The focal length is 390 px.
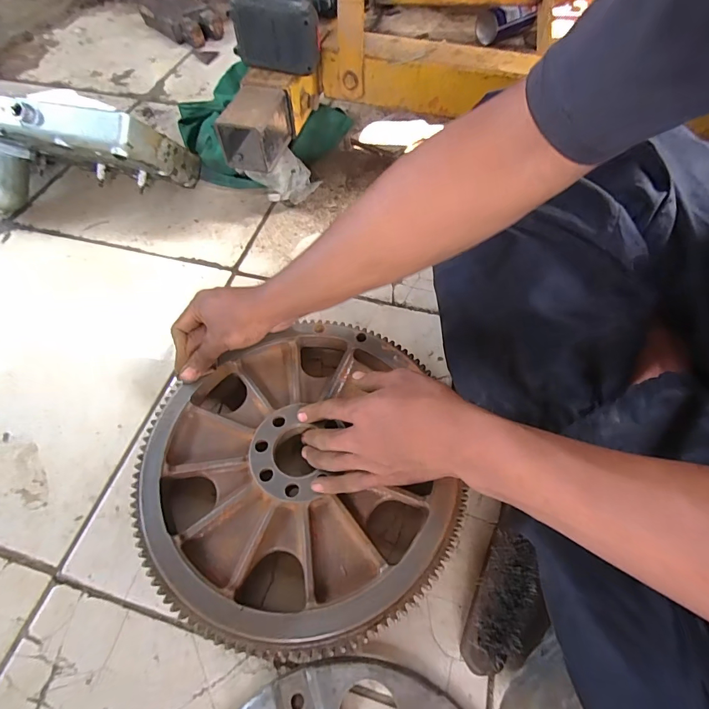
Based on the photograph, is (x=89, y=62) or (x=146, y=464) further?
(x=89, y=62)

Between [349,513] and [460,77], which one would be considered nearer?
[349,513]

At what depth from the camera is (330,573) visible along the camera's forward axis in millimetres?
340

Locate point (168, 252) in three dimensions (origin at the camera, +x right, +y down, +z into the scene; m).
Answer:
(-0.284, -0.156, 0.601)

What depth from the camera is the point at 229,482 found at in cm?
38.1

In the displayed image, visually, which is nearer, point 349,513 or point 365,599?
point 365,599

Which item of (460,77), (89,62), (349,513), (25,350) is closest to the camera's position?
(349,513)

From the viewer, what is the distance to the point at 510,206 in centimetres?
28.6

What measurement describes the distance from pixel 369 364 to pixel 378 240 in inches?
6.88

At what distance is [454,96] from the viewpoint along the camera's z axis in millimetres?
578

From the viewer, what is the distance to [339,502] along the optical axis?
1.202ft

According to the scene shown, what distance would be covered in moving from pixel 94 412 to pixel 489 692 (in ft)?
1.60

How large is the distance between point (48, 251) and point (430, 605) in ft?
2.31

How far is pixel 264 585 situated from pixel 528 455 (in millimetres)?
267

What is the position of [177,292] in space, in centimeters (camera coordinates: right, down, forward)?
(-25.3, -8.9, 56.3)

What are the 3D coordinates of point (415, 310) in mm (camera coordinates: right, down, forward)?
(83, -59, 538)

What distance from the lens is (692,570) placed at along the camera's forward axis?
197 millimetres

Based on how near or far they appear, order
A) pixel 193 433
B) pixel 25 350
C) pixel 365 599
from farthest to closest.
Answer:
1. pixel 25 350
2. pixel 193 433
3. pixel 365 599

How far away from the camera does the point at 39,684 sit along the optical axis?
0.33m

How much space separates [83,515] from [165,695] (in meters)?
0.18

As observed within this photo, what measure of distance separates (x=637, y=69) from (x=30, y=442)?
607 mm

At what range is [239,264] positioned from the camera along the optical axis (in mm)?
588

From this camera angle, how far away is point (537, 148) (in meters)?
0.25
